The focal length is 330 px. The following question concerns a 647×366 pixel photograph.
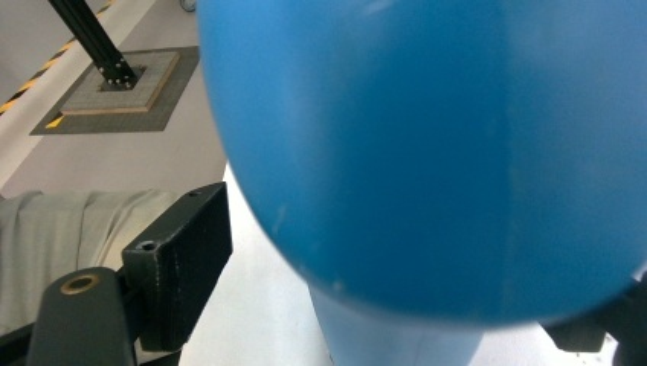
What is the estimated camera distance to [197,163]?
1213 millimetres

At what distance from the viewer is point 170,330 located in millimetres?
71

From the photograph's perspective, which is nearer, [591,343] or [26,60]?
[591,343]

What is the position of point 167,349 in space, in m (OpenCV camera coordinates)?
(-0.034, 0.036, 0.071)

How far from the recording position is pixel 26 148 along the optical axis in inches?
54.08

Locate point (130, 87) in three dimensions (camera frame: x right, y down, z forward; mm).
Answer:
(-900, -446, 1547)

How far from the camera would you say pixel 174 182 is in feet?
3.834

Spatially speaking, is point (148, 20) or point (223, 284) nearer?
point (223, 284)

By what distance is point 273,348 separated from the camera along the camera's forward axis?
160 millimetres

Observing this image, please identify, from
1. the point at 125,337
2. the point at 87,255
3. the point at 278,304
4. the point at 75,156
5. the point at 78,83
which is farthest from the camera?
the point at 78,83

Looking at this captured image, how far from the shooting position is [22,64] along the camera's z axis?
176.6 centimetres

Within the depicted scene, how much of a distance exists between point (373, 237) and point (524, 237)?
2.1 centimetres

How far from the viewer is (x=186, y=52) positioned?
173.5cm

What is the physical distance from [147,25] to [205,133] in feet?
3.878

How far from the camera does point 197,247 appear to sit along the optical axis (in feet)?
0.263

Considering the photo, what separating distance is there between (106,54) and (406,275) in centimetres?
181.3

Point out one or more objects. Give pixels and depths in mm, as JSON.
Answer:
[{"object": "blue wall", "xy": [428, 153], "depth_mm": 43}]
